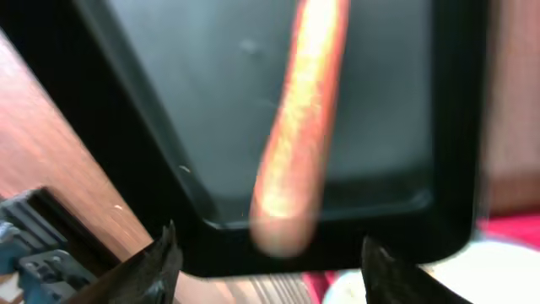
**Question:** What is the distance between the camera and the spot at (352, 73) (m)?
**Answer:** 0.140 m

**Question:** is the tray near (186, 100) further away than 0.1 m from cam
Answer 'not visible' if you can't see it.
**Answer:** Yes

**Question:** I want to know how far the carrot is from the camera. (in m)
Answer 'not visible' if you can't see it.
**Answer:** 0.159 m

